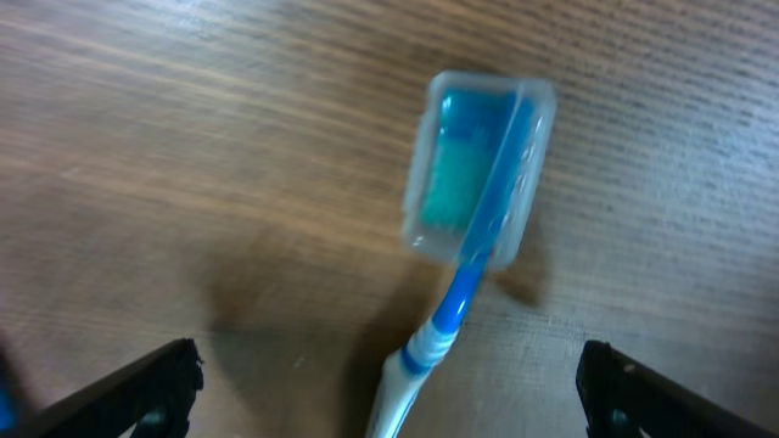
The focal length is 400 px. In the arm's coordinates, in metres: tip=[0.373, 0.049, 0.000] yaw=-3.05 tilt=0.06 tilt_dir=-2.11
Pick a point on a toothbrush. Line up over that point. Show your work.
Toothbrush: pixel (409, 364)
Going straight down, the gripper lands at: (385, 325)
Gap right in the image ≈ 0.006 m
Gap up in the image ≈ -0.008 m
Image right, in the arm's axes = (cos(yaw), sin(yaw)) = (cos(-3.05), sin(-3.05)) = (-0.996, -0.091)
Image up, in the arm's axes = (-sin(yaw), cos(yaw)) = (0.091, -0.996)
Move = gap right * image right + gap up * image up = 0.006 * (-0.996, -0.091) + (-0.008) * (0.091, -0.996) = (-0.007, 0.007) m
New position = tip + move = (0.373, 0.049) + (-0.007, 0.007) = (0.366, 0.056) m
Length of the move = sqrt((-0.007)^2 + 0.007^2) = 0.010 m
Lined up before the move (within 0.02 m)? 0.010 < 0.02, so yes
